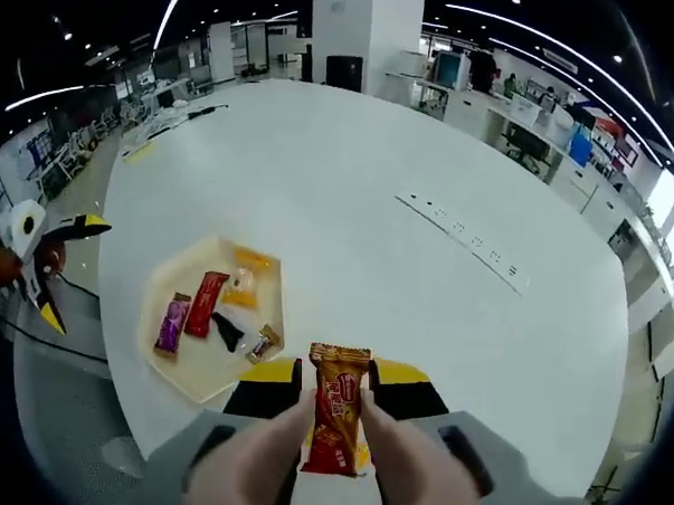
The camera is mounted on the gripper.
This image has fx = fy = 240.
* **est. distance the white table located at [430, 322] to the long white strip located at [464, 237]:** 7.2 inches.
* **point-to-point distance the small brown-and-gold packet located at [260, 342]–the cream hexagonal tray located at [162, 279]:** 7.0 inches.
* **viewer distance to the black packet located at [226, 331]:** 9.4 inches.
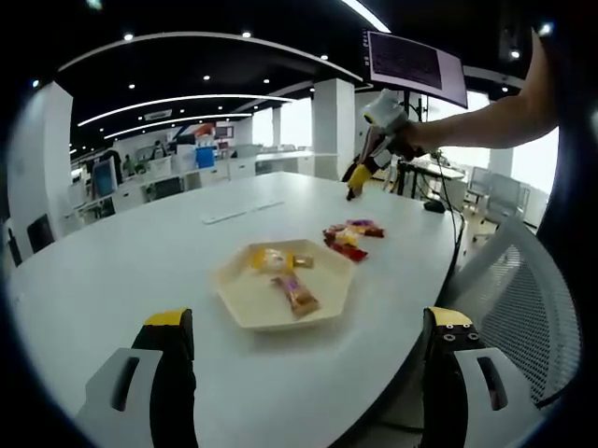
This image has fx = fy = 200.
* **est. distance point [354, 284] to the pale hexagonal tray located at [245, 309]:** 6.9 inches.
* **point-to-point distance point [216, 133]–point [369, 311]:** 224.7 inches.
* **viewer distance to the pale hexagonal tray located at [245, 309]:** 9.8 inches.
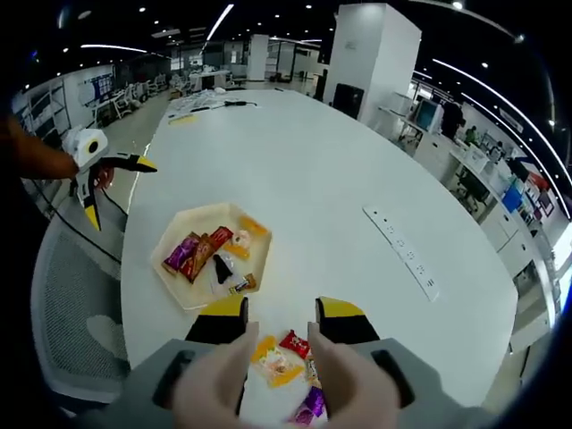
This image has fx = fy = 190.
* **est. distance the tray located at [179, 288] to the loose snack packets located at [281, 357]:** 7.7 inches.
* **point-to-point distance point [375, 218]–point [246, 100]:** 46.2 inches.
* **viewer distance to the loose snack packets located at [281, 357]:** 8.1 inches.
